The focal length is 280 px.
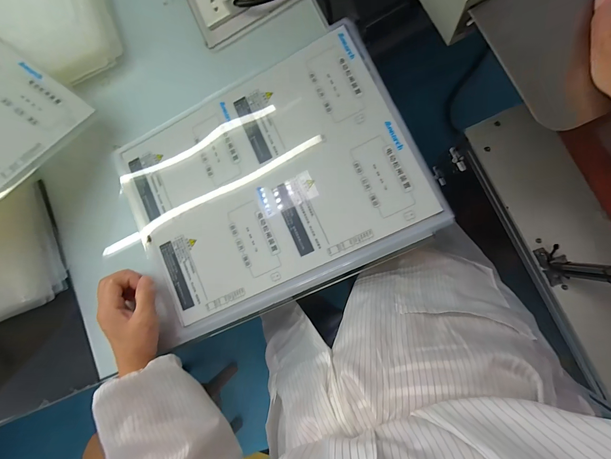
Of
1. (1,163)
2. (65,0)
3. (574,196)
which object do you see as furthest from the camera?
(574,196)

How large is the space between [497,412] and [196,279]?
0.345 meters

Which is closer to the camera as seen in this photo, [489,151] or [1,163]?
[1,163]

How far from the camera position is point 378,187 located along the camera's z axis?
1.137ft

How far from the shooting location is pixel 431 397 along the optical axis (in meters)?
0.236

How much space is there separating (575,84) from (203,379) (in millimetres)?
1431

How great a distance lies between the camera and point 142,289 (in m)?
0.369

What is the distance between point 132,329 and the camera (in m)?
0.347

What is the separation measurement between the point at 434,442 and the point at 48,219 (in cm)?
58.0

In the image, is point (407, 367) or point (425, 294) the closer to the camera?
point (407, 367)

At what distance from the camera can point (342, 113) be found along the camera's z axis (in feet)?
1.190

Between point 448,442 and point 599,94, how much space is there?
382mm

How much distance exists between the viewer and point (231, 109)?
0.393 m

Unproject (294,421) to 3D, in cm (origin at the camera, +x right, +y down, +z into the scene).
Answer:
(-1.2, 19.8, 29.6)

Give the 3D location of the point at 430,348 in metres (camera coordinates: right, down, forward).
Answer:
(0.117, 0.111, 0.269)

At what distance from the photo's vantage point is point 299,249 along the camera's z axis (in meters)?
0.362

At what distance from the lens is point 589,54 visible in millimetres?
307

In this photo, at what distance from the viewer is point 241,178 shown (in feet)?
1.248

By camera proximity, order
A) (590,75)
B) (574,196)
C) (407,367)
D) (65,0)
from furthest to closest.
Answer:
(574,196) → (65,0) → (590,75) → (407,367)

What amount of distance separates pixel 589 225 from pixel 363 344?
0.545 metres

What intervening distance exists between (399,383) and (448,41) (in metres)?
0.436

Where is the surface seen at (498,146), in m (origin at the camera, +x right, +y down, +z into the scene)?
(0.407, -0.177, 0.603)

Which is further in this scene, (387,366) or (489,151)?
(489,151)
